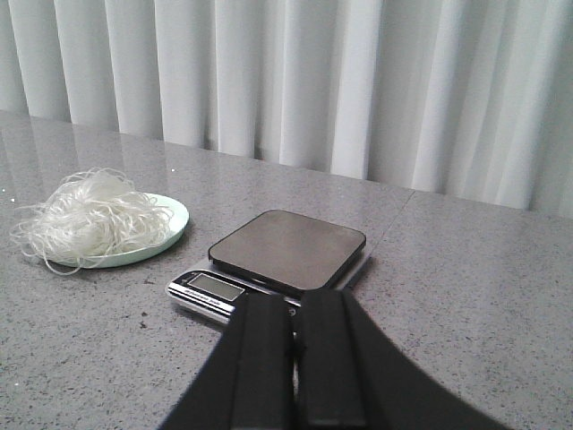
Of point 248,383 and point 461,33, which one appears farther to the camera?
point 461,33

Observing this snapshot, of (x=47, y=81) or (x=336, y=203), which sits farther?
(x=47, y=81)

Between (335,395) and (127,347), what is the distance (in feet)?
1.141

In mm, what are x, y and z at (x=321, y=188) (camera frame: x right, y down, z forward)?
(64, -27, 740)

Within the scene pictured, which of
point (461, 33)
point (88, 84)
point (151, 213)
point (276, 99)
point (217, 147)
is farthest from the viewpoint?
point (88, 84)

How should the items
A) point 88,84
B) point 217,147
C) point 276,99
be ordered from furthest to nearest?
point 88,84 > point 217,147 > point 276,99

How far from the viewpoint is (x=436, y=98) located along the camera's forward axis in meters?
0.696

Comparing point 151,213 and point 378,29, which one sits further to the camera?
point 378,29

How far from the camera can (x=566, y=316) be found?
44.0 cm

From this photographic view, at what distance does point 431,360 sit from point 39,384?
31.4cm

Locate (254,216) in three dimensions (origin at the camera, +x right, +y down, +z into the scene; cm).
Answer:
(-4.2, 1.7, 62.8)

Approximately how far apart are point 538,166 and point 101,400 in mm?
656

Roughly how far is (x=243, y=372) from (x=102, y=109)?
112.2 centimetres

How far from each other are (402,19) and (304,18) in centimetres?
16.0

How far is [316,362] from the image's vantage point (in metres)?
0.082

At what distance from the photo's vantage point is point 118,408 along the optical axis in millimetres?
322

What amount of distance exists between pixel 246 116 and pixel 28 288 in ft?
1.733

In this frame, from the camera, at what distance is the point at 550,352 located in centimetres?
39.1

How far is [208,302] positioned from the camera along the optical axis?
40.5 centimetres

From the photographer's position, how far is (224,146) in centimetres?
90.9

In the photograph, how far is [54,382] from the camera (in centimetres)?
34.2

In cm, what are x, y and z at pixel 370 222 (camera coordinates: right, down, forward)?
(12.3, 2.5, 62.5)

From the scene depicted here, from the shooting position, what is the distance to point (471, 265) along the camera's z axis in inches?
20.64
